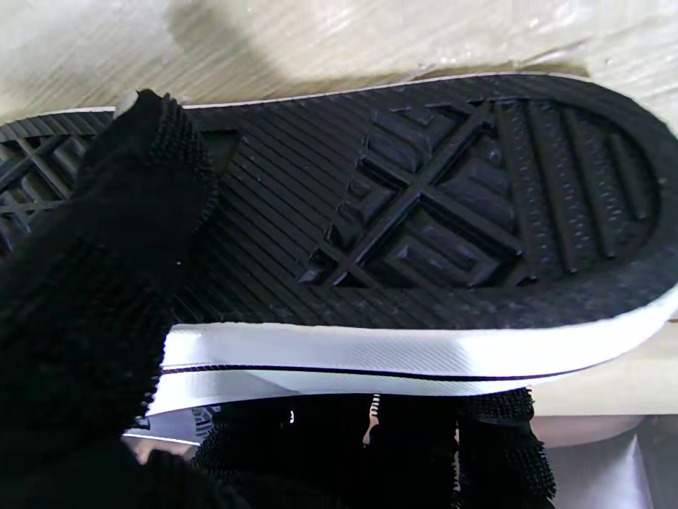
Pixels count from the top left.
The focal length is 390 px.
Estimate the camera's range to the point at (583, 71). Use a full sentence.
From the viewpoint of this photo, the point at (583, 71) is 3.3 in away.
depth of the point at (397, 39)
Use a full sentence.
The point at (397, 39) is at a depth of 3.2 in.
Depth estimate for the point at (545, 432), please. Use a full sentence.
Looking through the camera, the point at (545, 432) is about 15.0 in away.
What's the depth of the point at (406, 72) in this frame? Use a full sentence.
The depth of the point at (406, 72) is 3.4 in.
How far is the point at (583, 71) to the point at (97, 22)? Use a full sentence.
Taking depth into account, the point at (583, 71) and the point at (97, 22) are 4.0 in apart.
For the point at (97, 22) and the point at (616, 406), which is farther from the camera? Use a full sentence.
Of the two, the point at (97, 22) and the point at (616, 406), the farther is the point at (616, 406).
